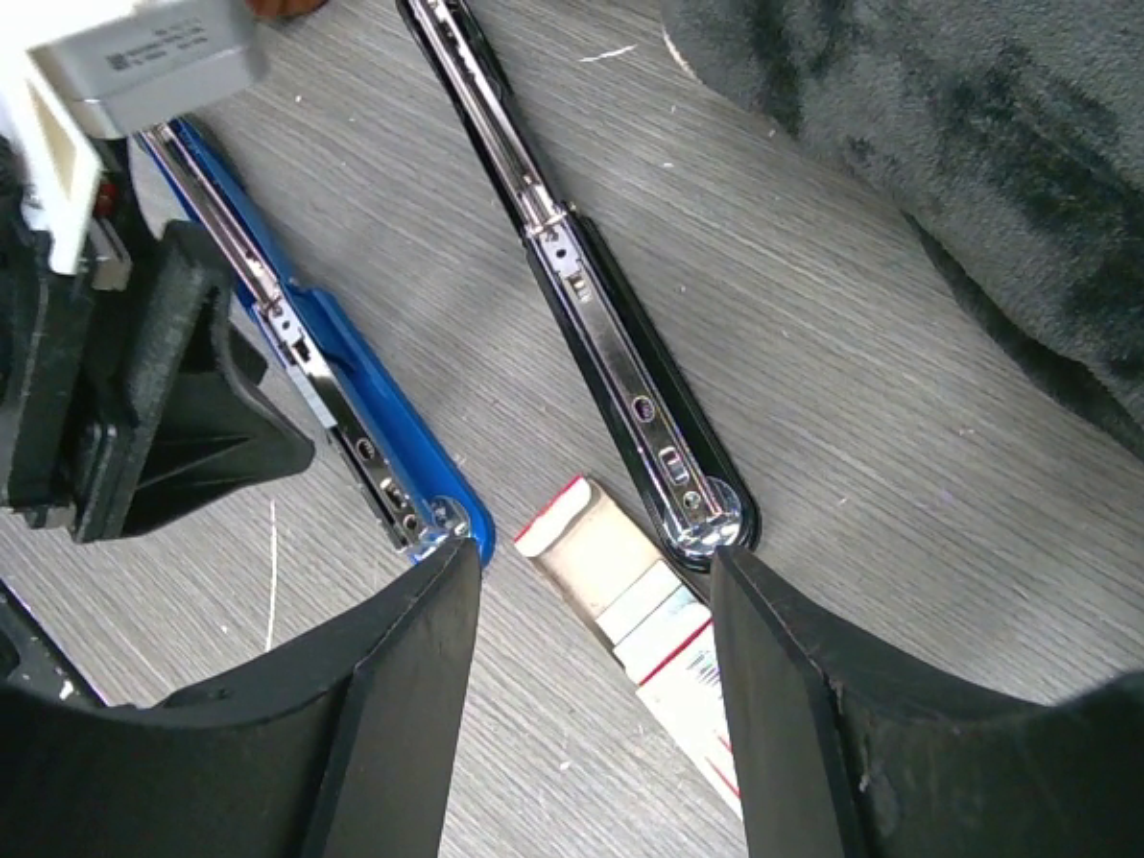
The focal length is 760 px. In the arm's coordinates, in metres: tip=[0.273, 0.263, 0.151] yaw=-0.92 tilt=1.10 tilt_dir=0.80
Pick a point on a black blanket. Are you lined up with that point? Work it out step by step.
Black blanket: pixel (1047, 135)
Going straight down, the gripper lands at: (703, 591)
Gap right in the picture ≈ 0.094 m
Gap up in the picture ≈ 0.086 m
Picture right, in the arm's axes = (cos(yaw), sin(yaw)) = (cos(-0.92), sin(-0.92)) = (0.606, -0.796)
Picture up, in the arm's axes = (-sin(yaw), cos(yaw)) = (0.796, 0.606)
Move = gap right × picture right + gap up × picture up = 0.094 × (0.606, -0.796) + 0.086 × (0.796, 0.606) = (0.125, -0.023) m
New position = tip + move = (0.273, 0.263) + (0.125, -0.023) = (0.398, 0.240) m
Distance to move = √(0.125² + (-0.023)²) = 0.127 m
Lined up (within 0.02 m)? 0.127 ≥ 0.02, so no
